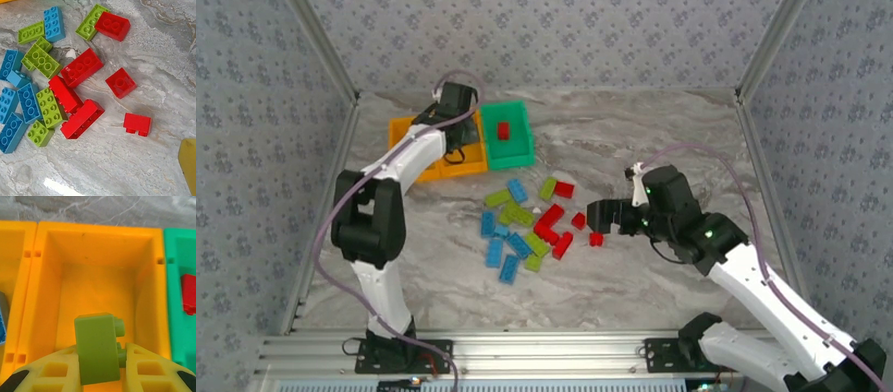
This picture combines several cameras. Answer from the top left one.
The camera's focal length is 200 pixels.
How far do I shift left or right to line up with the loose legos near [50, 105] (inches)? 1.9 inches to the left.
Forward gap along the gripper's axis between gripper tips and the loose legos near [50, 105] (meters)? 0.195 meters.
